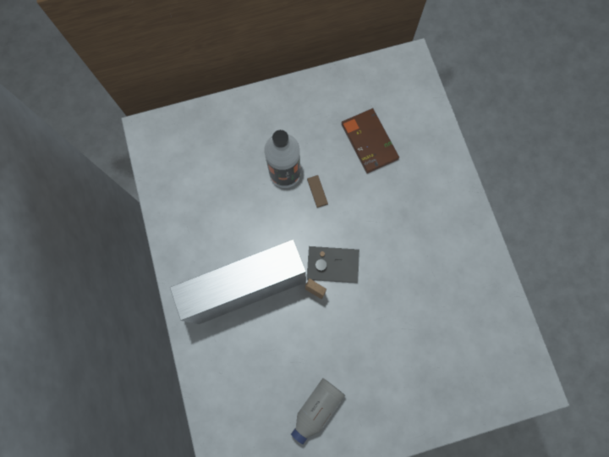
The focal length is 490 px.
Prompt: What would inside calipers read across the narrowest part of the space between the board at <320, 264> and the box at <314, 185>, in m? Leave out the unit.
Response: 0.085

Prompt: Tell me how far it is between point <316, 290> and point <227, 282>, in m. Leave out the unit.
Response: 0.173

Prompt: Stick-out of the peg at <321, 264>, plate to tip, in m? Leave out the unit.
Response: 0.016

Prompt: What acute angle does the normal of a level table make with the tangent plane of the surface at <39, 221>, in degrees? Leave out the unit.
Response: 0

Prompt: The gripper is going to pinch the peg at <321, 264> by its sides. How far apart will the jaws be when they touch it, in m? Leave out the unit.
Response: 0.022

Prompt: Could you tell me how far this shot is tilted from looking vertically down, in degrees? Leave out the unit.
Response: 14

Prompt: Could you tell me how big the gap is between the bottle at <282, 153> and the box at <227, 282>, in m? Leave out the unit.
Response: 0.149

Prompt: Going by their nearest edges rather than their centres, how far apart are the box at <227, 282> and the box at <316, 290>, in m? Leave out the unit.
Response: 0.007

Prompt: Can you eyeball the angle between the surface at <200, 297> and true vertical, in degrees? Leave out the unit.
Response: 90

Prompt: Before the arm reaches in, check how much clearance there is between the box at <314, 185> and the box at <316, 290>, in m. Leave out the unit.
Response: 0.163

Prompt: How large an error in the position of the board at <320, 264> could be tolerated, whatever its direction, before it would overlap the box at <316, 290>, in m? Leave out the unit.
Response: 0.007

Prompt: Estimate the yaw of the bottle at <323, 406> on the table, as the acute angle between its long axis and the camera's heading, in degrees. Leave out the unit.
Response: 39

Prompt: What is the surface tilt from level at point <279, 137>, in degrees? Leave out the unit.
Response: 0

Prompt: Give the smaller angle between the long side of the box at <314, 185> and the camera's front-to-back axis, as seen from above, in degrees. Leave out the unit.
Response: 17

